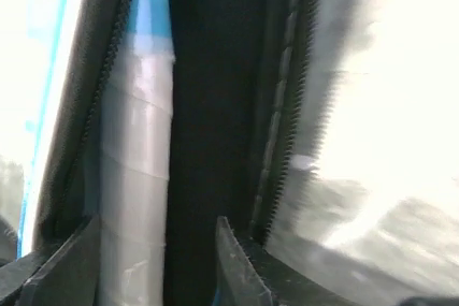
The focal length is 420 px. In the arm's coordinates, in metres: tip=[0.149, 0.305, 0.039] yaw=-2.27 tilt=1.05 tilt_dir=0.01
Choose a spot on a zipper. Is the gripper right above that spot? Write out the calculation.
Zipper: at (262, 216)
Spot straight below the gripper: (156, 226)
Offset right in the picture: about 0.027 m
Offset up in the picture: about 0.004 m
Picture right, in the arm's axes = (cos(yaw), sin(yaw)) = (cos(-2.27), sin(-2.27)) = (-0.644, -0.765)
Picture up, in the arm's axes = (-sin(yaw), cos(yaw)) = (0.765, -0.644)
Move = offset right * picture right + offset up * picture up = 0.027 * (-0.644, -0.765) + 0.004 * (0.765, -0.644) = (-0.014, -0.023) m
New position = tip + move = (0.149, 0.305) + (-0.014, -0.023) = (0.135, 0.282) m
Length of the move = sqrt((-0.014)^2 + (-0.023)^2) = 0.027 m
Lined up (within 0.02 m)? 0.027 >= 0.02, so no
